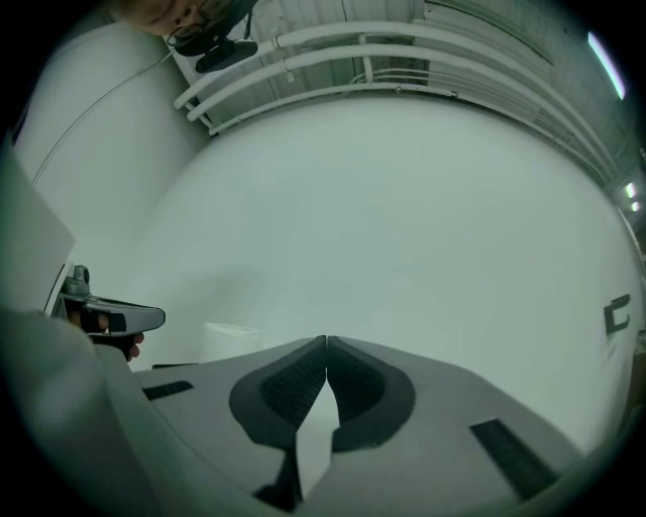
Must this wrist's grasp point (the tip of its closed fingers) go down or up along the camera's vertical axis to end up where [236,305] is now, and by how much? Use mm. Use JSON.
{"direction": "down", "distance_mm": 37}

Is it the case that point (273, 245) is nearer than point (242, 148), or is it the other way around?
point (273, 245)

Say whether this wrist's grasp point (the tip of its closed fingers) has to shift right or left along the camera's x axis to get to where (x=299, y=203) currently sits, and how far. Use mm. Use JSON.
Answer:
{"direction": "left", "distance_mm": 53}

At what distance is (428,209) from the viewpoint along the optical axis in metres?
0.277

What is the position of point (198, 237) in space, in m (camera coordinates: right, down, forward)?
(-0.380, -0.060, 0.380)

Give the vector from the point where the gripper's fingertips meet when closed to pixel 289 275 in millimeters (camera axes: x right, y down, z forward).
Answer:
(-56, -22, 159)

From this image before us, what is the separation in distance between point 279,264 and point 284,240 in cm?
5.2

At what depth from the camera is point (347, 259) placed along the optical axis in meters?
0.260

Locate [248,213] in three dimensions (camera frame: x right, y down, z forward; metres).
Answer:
(-0.201, -0.117, 0.371)

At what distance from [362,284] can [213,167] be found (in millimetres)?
936

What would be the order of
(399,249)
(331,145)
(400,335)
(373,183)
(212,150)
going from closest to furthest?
(400,335)
(399,249)
(373,183)
(331,145)
(212,150)

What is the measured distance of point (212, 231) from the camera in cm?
37.4

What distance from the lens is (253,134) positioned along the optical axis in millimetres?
743

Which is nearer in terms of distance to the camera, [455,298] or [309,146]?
[455,298]

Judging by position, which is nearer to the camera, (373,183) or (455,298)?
(455,298)

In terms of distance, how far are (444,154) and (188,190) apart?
1125 millimetres

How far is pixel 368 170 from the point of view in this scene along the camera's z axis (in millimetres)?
364

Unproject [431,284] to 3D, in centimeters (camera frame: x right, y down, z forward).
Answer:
(17.1, 4.2, 21.3)

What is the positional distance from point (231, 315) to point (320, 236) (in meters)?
0.226

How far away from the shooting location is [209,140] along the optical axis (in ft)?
3.715

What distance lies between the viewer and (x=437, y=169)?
13.12 inches

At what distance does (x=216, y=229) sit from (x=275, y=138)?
1.829 feet

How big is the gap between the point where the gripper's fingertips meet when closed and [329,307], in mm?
124

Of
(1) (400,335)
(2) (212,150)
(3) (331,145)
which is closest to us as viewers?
(1) (400,335)

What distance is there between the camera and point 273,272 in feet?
0.902

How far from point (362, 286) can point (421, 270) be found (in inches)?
4.03

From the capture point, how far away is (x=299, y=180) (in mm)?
393
